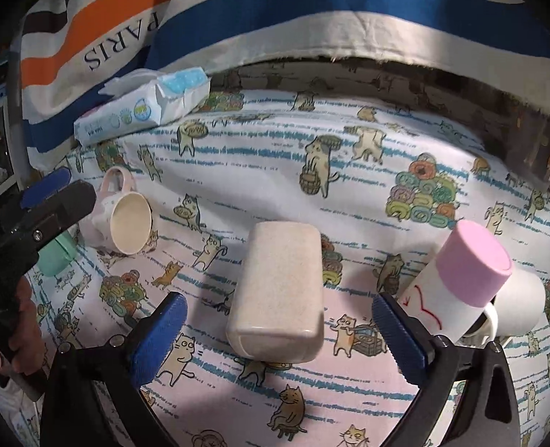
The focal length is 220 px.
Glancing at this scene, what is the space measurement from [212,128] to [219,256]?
0.146 meters

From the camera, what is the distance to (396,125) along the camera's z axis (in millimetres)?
186

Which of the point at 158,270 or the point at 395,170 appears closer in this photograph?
the point at 395,170

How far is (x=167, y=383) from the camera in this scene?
0.131 m

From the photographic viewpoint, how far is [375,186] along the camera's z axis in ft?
0.559

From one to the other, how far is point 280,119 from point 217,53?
0.154 meters

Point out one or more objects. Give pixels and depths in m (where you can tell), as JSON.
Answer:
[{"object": "pink cap", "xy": [461, 278], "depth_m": 0.107}, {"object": "white cup", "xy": [519, 307]}, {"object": "pink mug", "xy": [123, 216], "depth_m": 0.264}, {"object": "beige speckled cup", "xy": [280, 289], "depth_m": 0.145}, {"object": "cat-print cloth", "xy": [266, 158], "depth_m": 0.191}]

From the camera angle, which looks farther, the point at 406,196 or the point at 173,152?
the point at 173,152

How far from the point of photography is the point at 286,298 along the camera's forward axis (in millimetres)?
139

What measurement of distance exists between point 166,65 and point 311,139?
0.789 feet

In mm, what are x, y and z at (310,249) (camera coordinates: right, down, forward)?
(28, 20, 171)

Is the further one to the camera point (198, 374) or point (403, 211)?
point (403, 211)

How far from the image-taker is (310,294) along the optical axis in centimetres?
14.0

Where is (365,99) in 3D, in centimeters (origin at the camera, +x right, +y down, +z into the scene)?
(11.1, -15.5, 22.8)

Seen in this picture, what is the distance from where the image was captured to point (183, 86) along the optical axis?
0.700ft

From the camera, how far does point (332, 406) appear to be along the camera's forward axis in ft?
0.393

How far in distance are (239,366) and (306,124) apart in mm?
206

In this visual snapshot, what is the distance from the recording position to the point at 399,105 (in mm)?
213
